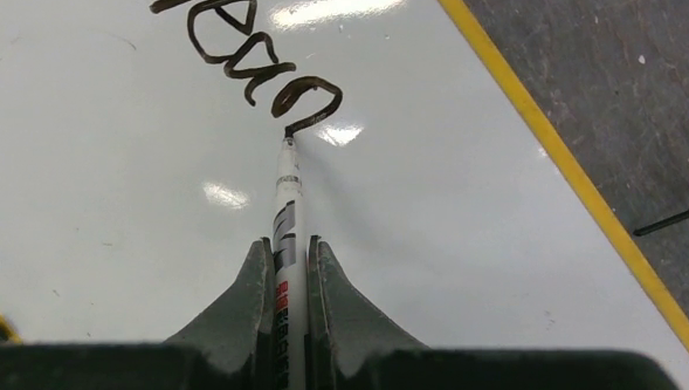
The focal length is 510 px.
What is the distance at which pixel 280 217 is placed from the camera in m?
0.150

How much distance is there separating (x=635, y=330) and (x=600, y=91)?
0.307 meters

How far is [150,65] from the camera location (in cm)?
19.1

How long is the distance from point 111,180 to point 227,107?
67 millimetres

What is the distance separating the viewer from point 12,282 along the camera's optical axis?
9.71 inches

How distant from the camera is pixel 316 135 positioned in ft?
0.611

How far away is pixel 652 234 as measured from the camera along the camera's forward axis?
1.465ft

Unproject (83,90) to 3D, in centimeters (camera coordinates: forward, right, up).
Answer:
(20.2, -10.9, 4.3)

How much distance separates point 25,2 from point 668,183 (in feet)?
1.605

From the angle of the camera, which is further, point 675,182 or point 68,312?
point 675,182

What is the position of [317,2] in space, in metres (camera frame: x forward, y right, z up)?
(0.171, -0.009, 0.065)

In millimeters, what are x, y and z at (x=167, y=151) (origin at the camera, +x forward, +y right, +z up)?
(202, -73, 18)

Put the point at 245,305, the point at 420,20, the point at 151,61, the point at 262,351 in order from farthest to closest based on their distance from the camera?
the point at 151,61 → the point at 420,20 → the point at 245,305 → the point at 262,351

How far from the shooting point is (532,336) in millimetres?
195

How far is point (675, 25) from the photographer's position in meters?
0.475

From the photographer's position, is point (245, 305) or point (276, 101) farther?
point (276, 101)

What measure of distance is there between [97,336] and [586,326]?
0.720 feet

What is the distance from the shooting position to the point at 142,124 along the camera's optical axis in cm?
20.1

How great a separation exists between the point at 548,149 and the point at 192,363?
6.33 inches

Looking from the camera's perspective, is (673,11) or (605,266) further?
(673,11)

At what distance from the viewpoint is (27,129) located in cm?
21.4

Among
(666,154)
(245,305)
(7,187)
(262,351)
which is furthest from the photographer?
(666,154)

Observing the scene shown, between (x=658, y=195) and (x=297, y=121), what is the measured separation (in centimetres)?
39.0
